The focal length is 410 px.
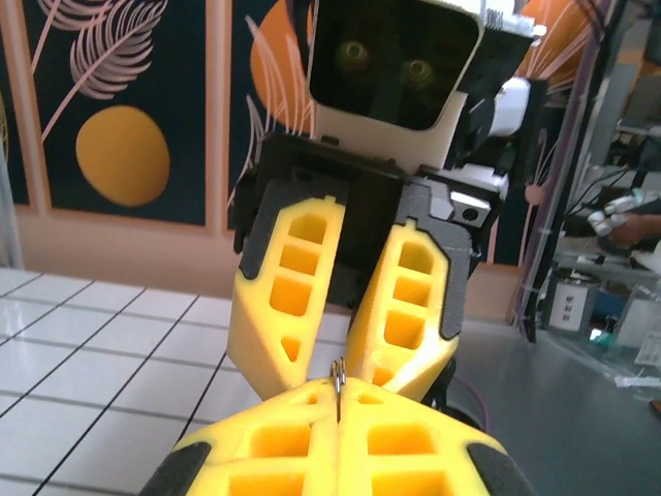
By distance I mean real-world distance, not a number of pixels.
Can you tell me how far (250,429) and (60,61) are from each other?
0.85 m

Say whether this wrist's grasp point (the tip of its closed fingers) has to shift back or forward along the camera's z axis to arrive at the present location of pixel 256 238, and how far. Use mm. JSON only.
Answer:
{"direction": "forward", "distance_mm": 26}

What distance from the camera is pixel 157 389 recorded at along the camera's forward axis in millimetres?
511

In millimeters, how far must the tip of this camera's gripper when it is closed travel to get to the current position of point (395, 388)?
18

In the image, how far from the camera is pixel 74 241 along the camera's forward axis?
0.80m

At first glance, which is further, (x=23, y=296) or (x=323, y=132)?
(x=23, y=296)

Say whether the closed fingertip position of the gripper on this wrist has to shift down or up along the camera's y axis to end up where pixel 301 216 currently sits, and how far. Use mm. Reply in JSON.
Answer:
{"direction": "up", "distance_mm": 45}

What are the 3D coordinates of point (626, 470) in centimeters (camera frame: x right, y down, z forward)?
(34.3, 25.4, 46.6)

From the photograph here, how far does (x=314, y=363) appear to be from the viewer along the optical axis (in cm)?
59.4

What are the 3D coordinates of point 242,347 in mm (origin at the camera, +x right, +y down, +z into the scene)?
(-24, 27, 115)

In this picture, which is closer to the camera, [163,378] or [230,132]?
[163,378]

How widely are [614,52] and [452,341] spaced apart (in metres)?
0.68

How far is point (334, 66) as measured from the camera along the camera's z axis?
0.12 meters

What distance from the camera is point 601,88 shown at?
0.60m

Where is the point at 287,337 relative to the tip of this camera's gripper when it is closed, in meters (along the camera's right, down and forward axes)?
(-0.012, -0.012, 0.012)

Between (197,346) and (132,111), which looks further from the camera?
(132,111)

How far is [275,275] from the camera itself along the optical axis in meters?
0.11

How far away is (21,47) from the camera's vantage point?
692mm

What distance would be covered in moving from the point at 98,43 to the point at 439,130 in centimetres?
75.2

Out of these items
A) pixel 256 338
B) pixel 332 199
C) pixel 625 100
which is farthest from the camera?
pixel 625 100

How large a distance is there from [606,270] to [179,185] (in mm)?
1086

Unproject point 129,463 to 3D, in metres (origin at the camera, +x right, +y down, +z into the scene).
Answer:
(-0.201, 0.215, 0.408)

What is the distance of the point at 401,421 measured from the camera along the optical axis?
0.07m

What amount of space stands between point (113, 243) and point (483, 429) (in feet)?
2.37

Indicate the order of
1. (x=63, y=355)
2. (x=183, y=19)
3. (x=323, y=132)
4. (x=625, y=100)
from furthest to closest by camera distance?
(x=183, y=19) → (x=625, y=100) → (x=63, y=355) → (x=323, y=132)

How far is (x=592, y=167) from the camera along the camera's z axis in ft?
2.12

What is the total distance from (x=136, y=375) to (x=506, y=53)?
1.831 ft
